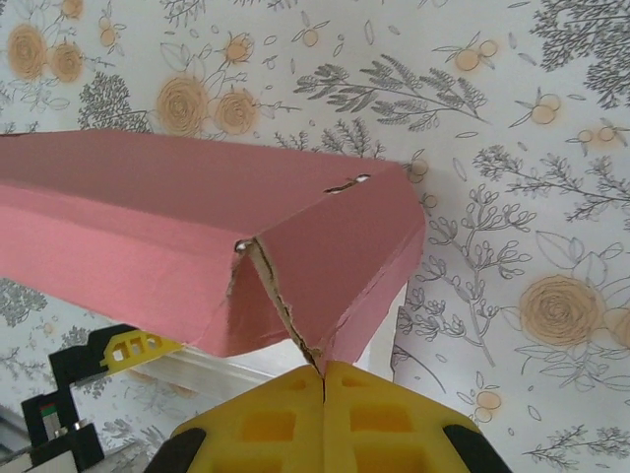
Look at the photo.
d(the paper box @ (178, 218), the spot at pixel (538, 54)): 7.8 inches
the spot at pixel (415, 28) to the spot at pixel (592, 407) straight line: 8.9 inches
distance from camera to the paper box @ (178, 218): 3.1 inches
measured depth of the spot at pixel (592, 407): 8.1 inches
